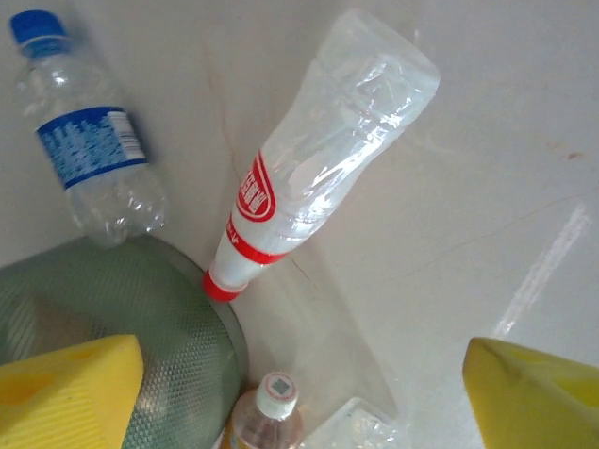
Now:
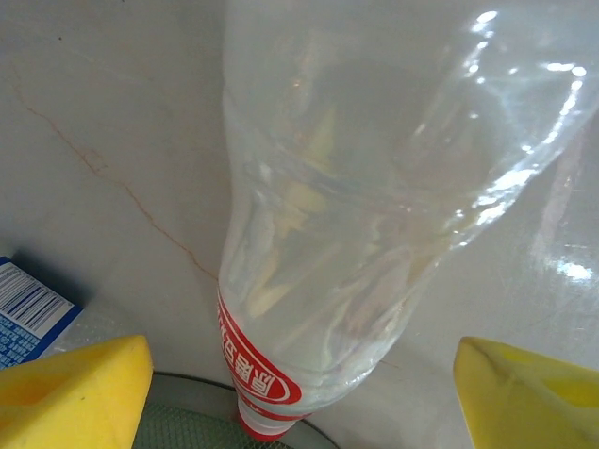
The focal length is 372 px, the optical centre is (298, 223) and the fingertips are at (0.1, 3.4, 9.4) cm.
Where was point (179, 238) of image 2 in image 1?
[234, 137]
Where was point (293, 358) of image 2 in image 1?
[282, 186]
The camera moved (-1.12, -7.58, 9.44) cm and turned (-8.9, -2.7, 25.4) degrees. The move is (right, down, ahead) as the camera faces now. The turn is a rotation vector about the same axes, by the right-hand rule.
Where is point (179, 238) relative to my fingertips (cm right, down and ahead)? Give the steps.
Match in image 1: (234, 137)
Lens distortion: small
Without the rotation = (234, 137) rotated by (8.9, 2.7, -25.4) degrees = (205, 110)
Disparity in y = 110 - 238 = -128 px
Pixels from centre = 110 - 223 = -113 px
Depth = (focal length * move down - pixels from centre * move ahead) / disparity = (372 * (-7.58) - (-113) * 9.44) / (-128) = (-2819.76 - (-1066.72)) / (-128) = -1753.04 / (-128) = 13.7 cm
Right of the camera = (x - centre x) * depth / focal length = (179 - 298) * 13.7 / 372 = -4.4 cm
Down from the camera = (y - centre y) * depth / focal length = (238 - 223) * 13.7 / 372 = 0.6 cm
Offset = (right, down, depth) - fingertips = (-4.4, 0.6, 13.7) - (0.1, 3.4, 9.4) = (-4.5, -2.8, 4.3) cm
Would closing now pinch that exact spot? no
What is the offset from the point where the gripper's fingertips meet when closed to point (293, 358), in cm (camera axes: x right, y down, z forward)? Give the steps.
Match in image 1: (282, 186)
Lens distortion: small
Without the rotation = (282, 186) rotated by (8.9, 2.7, -25.4) degrees = (271, 135)
Disparity in y = 135 - 358 = -223 px
Pixels from centre = 135 - 223 = -88 px
Depth = (focal length * move down - pixels from centre * move ahead) / disparity = (372 * (-7.58) - (-88) * 9.44) / (-223) = (-2819.76 - (-830.72)) / (-223) = -1989.04 / (-223) = 8.9 cm
Right of the camera = (x - centre x) * depth / focal length = (293 - 298) * 8.9 / 372 = -0.1 cm
Down from the camera = (y - centre y) * depth / focal length = (358 - 223) * 8.9 / 372 = 3.2 cm
Offset = (right, down, depth) - fingertips = (-0.1, 3.2, 8.9) - (0.1, 3.4, 9.4) = (-0.2, -0.2, -0.5) cm
Would closing now pinch that exact spot? yes
